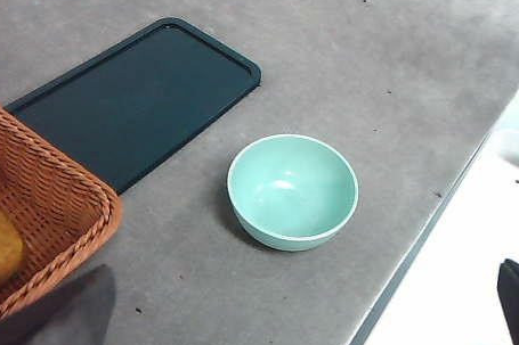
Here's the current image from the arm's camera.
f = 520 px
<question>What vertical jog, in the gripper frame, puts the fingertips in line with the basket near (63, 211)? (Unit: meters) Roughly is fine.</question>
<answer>down: 0.13</answer>
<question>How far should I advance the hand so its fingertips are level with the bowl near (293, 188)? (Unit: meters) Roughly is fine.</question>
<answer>0.37</answer>
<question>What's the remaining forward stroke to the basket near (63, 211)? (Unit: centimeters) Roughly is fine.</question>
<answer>30</answer>
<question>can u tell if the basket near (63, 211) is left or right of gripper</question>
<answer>left</answer>
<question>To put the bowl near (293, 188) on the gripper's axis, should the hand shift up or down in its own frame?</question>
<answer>down</answer>
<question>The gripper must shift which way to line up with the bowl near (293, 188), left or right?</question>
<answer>left</answer>
